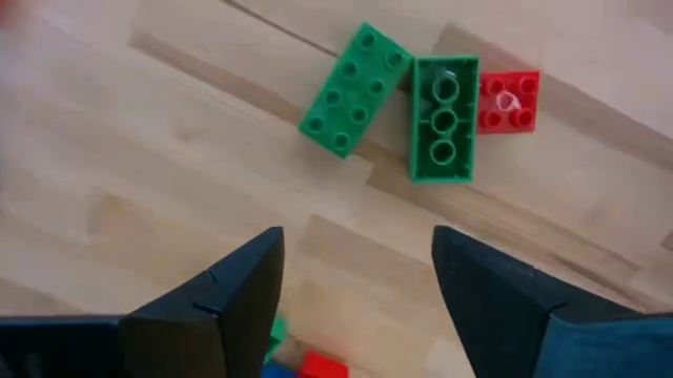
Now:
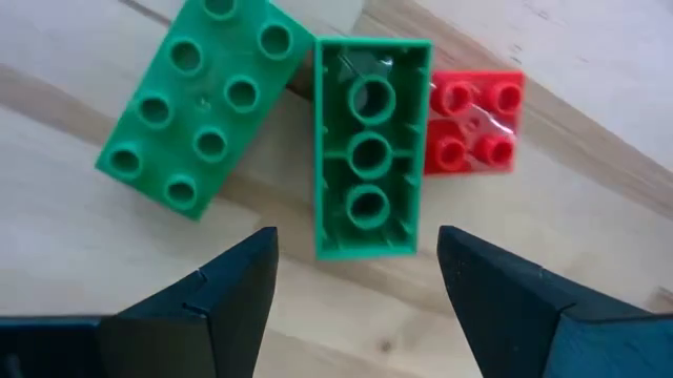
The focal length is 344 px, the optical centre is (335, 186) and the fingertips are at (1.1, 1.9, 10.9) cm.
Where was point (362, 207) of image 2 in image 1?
[439, 152]
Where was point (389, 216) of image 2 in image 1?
[455, 158]
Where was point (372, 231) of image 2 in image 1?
[445, 167]
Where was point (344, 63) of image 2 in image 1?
[430, 70]
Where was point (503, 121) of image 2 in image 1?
[525, 100]
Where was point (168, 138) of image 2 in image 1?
[337, 112]
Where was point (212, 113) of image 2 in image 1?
[360, 99]
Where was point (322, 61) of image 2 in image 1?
[418, 69]
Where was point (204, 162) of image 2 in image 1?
[354, 124]
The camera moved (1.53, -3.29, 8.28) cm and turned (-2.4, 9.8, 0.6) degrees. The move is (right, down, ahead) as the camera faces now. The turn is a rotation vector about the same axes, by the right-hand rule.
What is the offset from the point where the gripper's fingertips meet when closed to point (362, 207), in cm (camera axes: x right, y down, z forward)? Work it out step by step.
Match in image 1: (439, 152)
Lens distortion: small
Without the rotation = (439, 152) rotated by (2.4, -9.8, -0.6) degrees = (377, 138)
Parallax in y = 138 - 207 = -69 px
Pixels from centre = 138 - 186 = -48 px
Depth = (focal length * move down - pixels from centre * move ahead) / parallax = (344 * (-3.29) - (-48) * 8.28) / (-69) = (-1131.76 - (-397.44)) / (-69) = -734.32 / (-69) = 10.6 cm
Right of the camera = (x - centre x) * depth / focal length = (362 - 335) * 10.6 / 344 = 0.8 cm
Down from the camera = (y - centre y) * depth / focal length = (207 - 186) * 10.6 / 344 = 0.6 cm
Offset = (right, down, depth) - fingertips = (0.8, 0.6, 10.6) - (1.1, 1.9, 10.9) = (-0.3, -1.3, -0.3) cm
If I closed now, would that point be between the fingertips? maybe
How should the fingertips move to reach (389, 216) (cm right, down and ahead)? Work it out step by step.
Match in image 1: (455, 158)
Lens distortion: small
Without the rotation = (455, 158) rotated by (2.4, -9.8, -0.6) degrees = (392, 144)
Parallax in y = 144 - 216 = -72 px
Pixels from centre = 144 - 186 = -42 px
Depth = (focal length * move down - pixels from centre * move ahead) / parallax = (344 * (-3.29) - (-42) * 8.28) / (-72) = (-1131.76 - (-347.76)) / (-72) = -784 / (-72) = 10.9 cm
Right of the camera = (x - centre x) * depth / focal length = (389 - 335) * 10.9 / 344 = 1.7 cm
Down from the camera = (y - centre y) * depth / focal length = (216 - 186) * 10.9 / 344 = 1.0 cm
Offset = (right, down, depth) - fingertips = (1.7, 1.0, 10.9) - (1.1, 1.9, 10.9) = (0.6, -0.9, 0.0) cm
If I closed now, would that point be between the fingertips? yes
